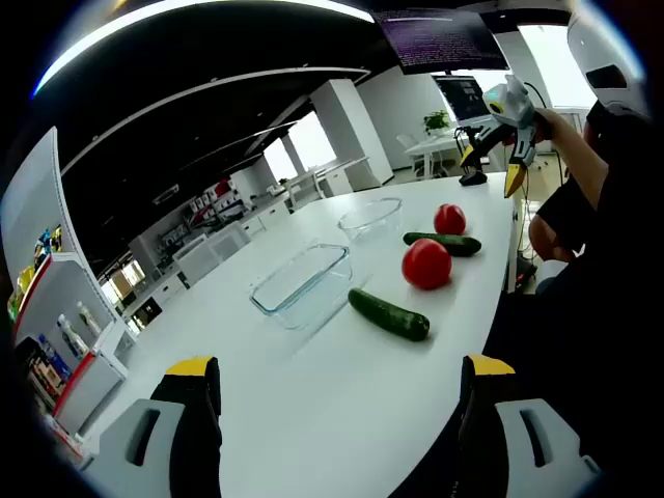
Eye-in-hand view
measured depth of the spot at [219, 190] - 5.740 m.
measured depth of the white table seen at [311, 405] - 0.212 m.
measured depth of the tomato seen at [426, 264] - 0.280 m.
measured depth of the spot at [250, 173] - 5.676 m.
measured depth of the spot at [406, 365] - 0.214 m.
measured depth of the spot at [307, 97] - 3.997 m.
